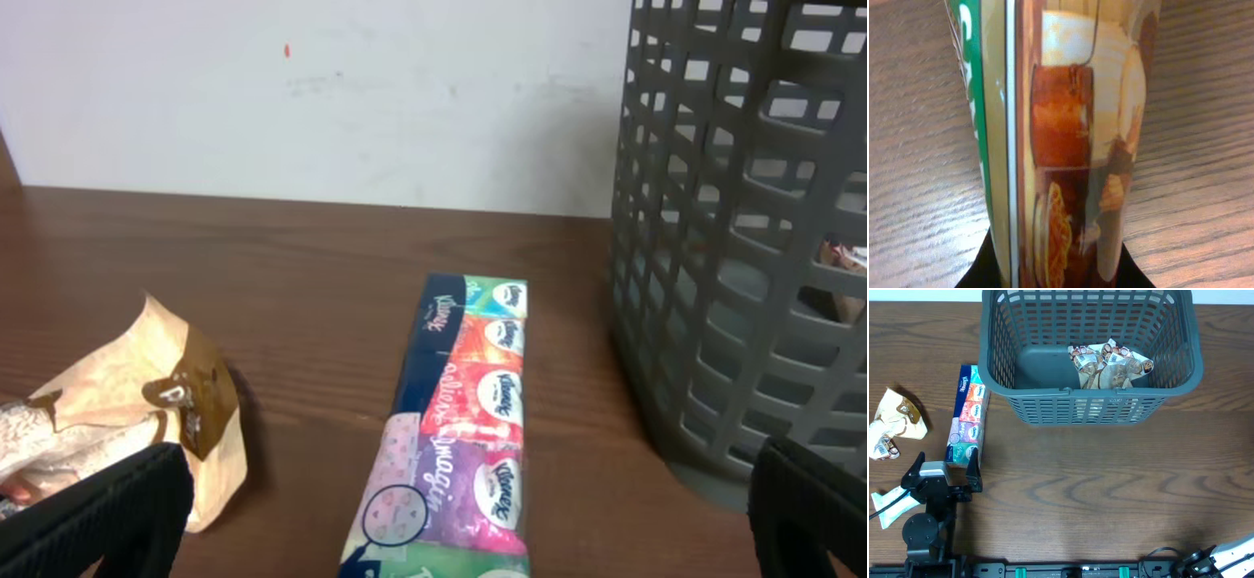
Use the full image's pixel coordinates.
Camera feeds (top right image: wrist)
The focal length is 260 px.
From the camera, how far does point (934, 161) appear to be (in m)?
0.115

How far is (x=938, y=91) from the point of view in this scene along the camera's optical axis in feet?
0.365

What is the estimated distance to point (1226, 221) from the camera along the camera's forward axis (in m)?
0.121

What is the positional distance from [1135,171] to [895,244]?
0.115m

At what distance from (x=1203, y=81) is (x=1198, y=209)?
5.8 centimetres

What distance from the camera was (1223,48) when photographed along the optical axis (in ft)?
0.365

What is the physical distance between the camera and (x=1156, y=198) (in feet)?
0.390

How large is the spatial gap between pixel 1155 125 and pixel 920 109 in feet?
0.337

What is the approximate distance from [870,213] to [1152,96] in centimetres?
13.7

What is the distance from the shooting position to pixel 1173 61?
11.1cm

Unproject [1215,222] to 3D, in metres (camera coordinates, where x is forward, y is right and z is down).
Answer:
(0.121, 0.071, 0.036)

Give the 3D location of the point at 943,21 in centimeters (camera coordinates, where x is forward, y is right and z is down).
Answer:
(10.8, -5.0, -5.2)

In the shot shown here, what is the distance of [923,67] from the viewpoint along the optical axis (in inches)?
4.32

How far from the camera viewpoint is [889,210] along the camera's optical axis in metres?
0.117
